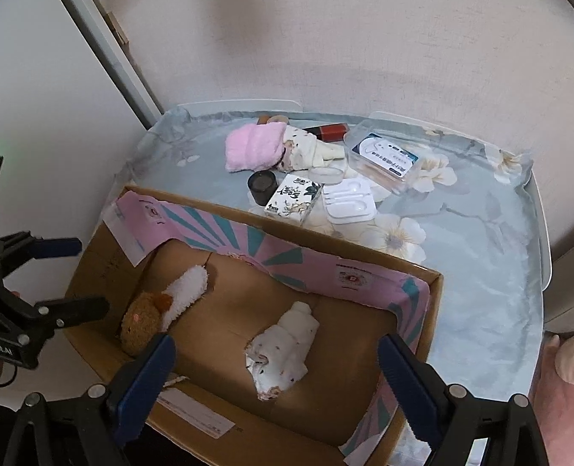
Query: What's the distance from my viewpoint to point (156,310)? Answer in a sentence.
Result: Relative to the camera, point (156,310) sits at a depth of 23.6 centimetres.
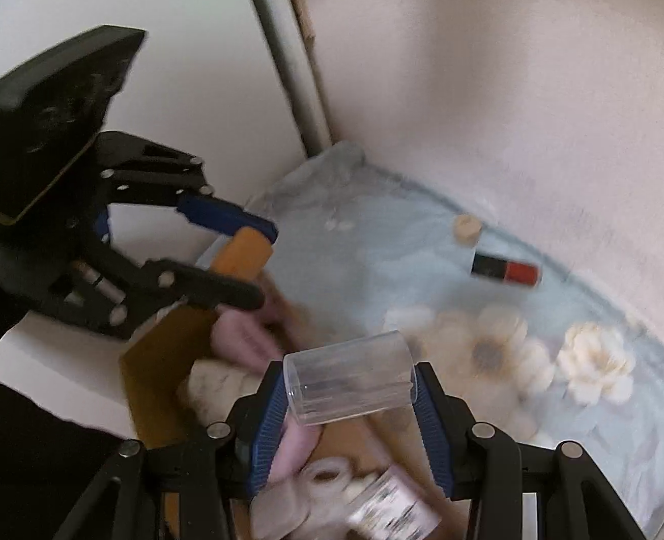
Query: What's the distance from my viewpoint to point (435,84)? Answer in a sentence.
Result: Relative to the camera, point (435,84) sits at a depth of 27.6 centimetres.
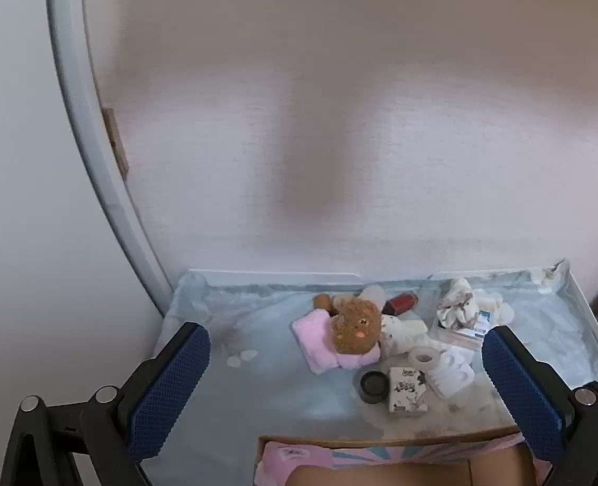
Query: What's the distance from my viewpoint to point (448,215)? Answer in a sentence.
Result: Relative to the camera, point (448,215) sits at a depth of 42.8 centimetres.
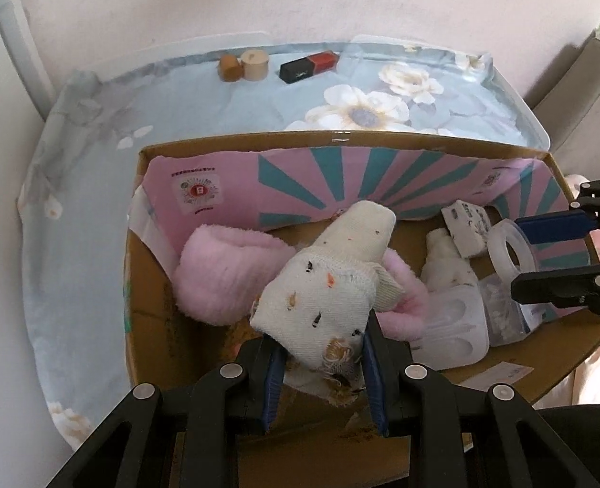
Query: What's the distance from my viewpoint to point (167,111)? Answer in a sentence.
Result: Relative to the camera, point (167,111) sits at a depth of 30.9 centimetres.
